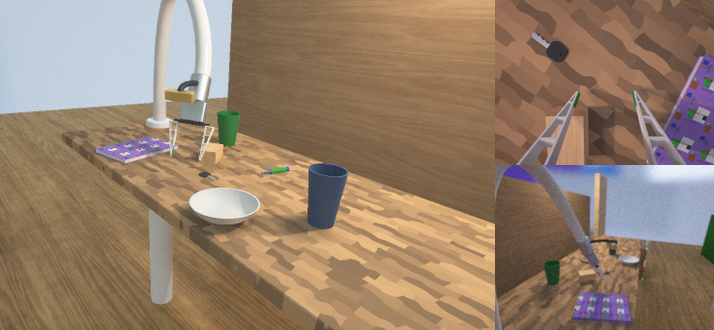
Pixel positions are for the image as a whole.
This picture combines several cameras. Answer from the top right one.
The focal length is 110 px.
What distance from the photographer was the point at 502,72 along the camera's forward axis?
0.17m

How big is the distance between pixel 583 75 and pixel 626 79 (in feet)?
0.22

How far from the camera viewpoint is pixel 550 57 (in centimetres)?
16.6

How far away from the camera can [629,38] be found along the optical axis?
0.530ft

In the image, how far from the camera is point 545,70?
0.563ft

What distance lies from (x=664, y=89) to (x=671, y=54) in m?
0.05

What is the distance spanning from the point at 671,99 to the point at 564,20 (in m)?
0.20

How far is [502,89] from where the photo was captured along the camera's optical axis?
177 mm

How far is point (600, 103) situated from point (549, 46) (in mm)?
111

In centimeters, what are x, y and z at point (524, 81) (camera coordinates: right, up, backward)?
(-11.8, 0.2, -17.5)

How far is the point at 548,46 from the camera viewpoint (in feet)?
0.54

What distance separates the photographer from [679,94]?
170 millimetres

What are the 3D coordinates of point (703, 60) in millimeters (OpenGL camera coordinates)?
(142, 31, -152)

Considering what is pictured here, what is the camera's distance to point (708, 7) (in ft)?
2.74
